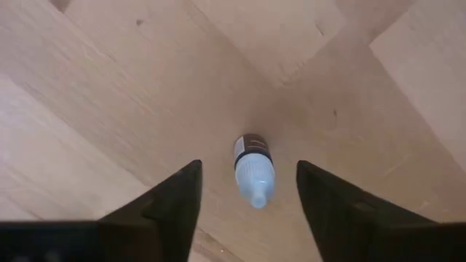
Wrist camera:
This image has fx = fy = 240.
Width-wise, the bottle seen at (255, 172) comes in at 1.7 cm.
